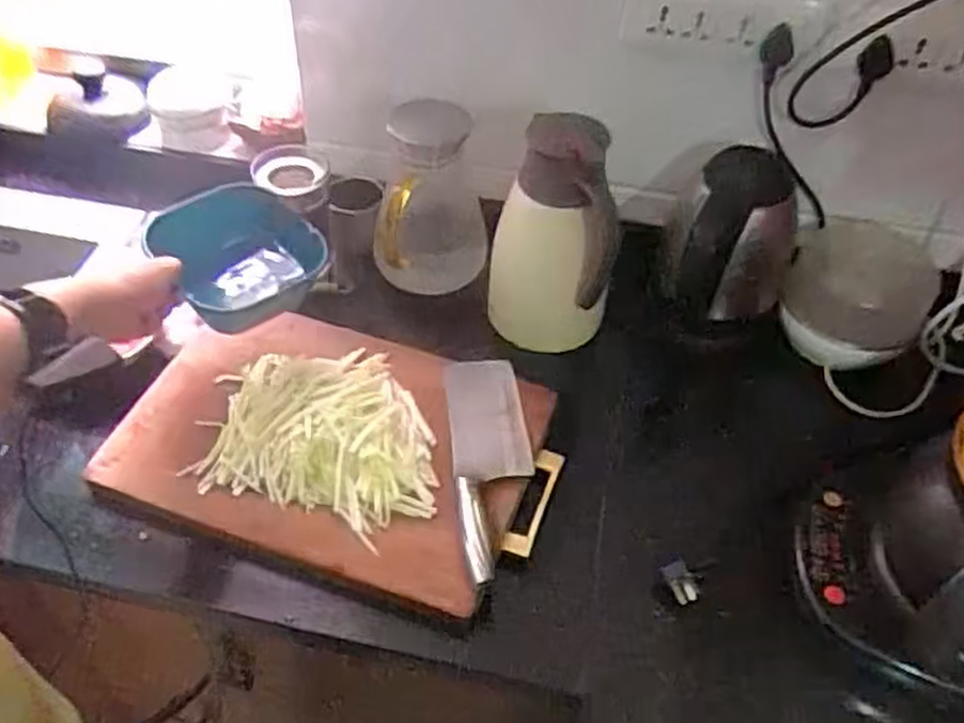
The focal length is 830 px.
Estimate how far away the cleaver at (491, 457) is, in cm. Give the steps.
Opposite edges: (463, 362), (488, 583)
True size ≈ 21.4 cm
Apparent size = √((488 - 463)² + (583 - 362)²) = 222 px
Depth = focal length · true size / apparent size = 830 · 21.4 / 222 = 80.0 cm
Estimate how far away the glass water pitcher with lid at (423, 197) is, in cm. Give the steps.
Opposite edges: (431, 98), (431, 296)
True size ≈ 23.1 cm
Apparent size = 296 - 98 = 198 px
Depth = focal length · true size / apparent size = 830 · 23.1 / 198 = 96.8 cm
